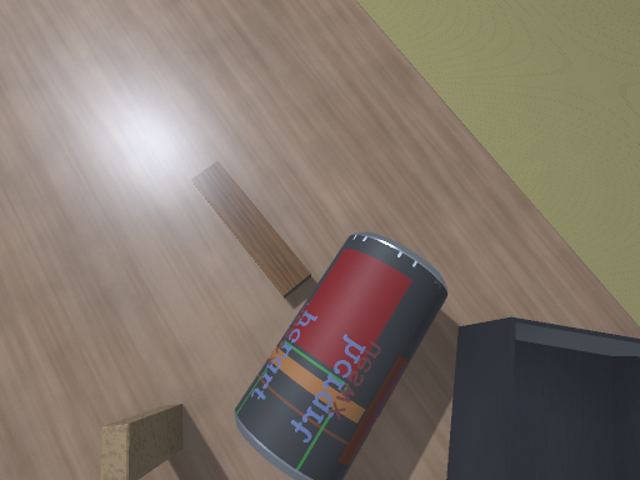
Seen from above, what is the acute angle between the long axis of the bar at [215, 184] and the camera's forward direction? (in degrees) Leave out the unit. 38
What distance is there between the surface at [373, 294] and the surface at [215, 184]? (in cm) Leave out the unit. 13.9
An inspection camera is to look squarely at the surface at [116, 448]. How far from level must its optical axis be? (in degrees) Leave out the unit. 90
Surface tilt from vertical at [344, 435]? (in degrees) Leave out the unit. 53
